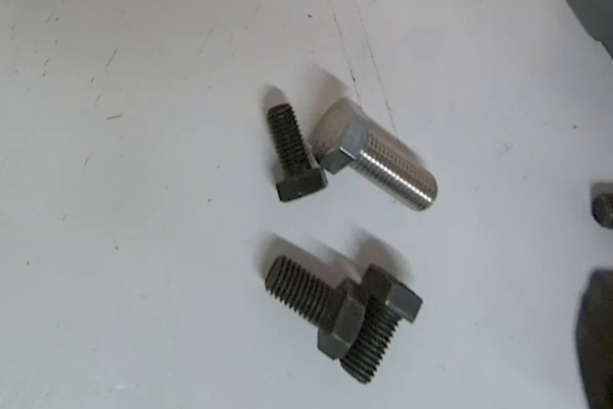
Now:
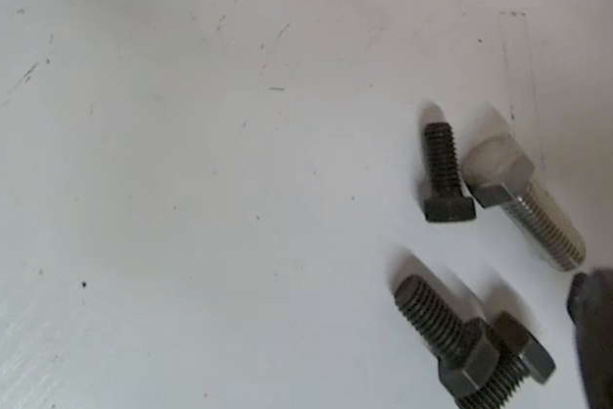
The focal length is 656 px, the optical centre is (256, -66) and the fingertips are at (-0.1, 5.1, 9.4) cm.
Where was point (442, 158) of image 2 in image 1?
[287, 137]
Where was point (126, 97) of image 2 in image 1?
out of view
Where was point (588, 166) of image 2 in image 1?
[432, 104]
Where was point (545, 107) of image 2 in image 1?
[383, 61]
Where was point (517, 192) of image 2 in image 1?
[360, 150]
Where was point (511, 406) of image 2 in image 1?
[391, 352]
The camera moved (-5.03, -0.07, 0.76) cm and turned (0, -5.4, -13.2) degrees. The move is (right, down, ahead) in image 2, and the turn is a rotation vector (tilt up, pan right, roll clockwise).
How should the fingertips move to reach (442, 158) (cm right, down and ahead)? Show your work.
Match in image 1: (287, 137)
Lens distortion: small
Without the rotation = (287, 137) rotated by (0, 5.4, 13.2) degrees = (301, 147)
Shift in x = 301 - 442 = -141 px
Pixels from centre = 301 - 256 = 45 px
Depth = (focal length · move right - pixels from centre · move ahead) / shift = (656 · (-5.03) - 45 · 0.76) / (-141) = (-3299.68 - 34.2) / (-141) = -3333.88 / (-141) = 23.6 cm
Right of the camera ≈ 6.7 cm
Down from the camera ≈ 7.5 cm
Offset = (right, down, depth) - fingertips = (6.7, 7.5, 23.6) - (-0.1, 5.1, 9.4) = (6.8, 2.4, 14.2) cm
Between the fingers? no
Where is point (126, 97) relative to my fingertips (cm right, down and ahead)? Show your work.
Match in image 1: out of view, so can't triangulate
Estimated depth ≈ 22.7 cm
Right of the camera ≈ -4.5 cm
Down from the camera ≈ 5.3 cm
Offset = (right, down, depth) - fingertips = (-4.5, 5.3, 22.7) - (-0.1, 5.1, 9.4) = (-4.4, 0.2, 13.3) cm
Between the fingers? no
